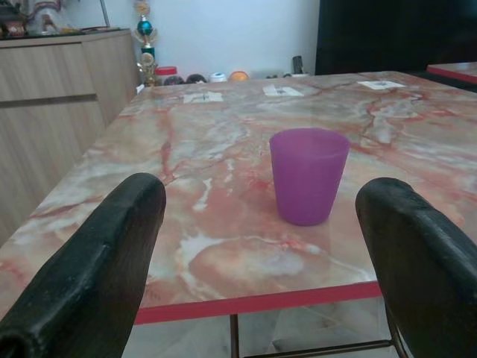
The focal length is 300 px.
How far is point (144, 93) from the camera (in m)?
0.889
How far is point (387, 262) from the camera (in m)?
0.085
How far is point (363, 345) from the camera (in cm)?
87.5
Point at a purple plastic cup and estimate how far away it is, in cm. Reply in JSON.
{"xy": [305, 183], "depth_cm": 26.3}
